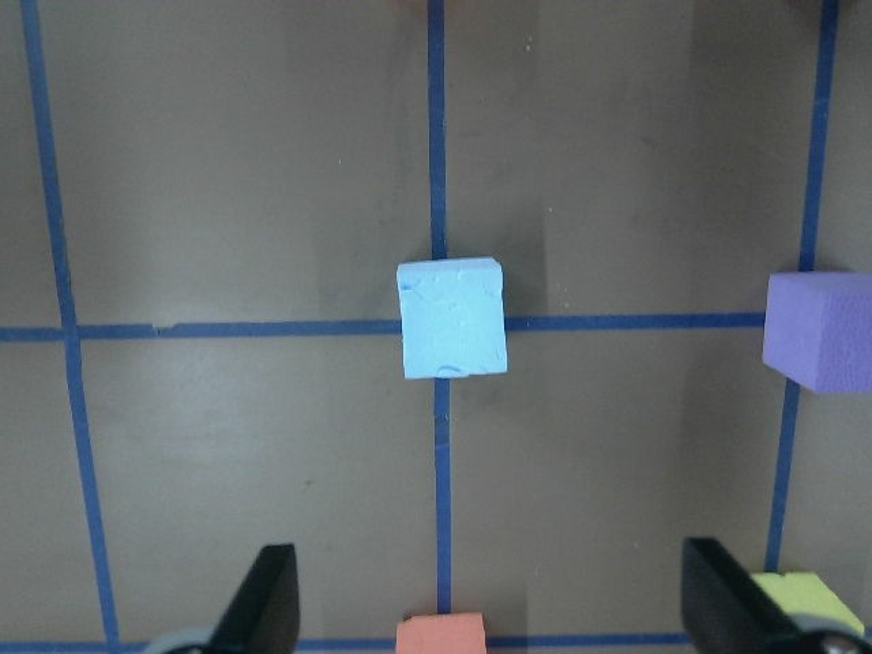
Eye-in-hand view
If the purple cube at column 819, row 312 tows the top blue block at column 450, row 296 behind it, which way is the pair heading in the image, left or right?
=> right
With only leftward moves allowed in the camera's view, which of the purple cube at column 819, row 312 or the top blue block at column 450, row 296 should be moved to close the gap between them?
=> the purple cube
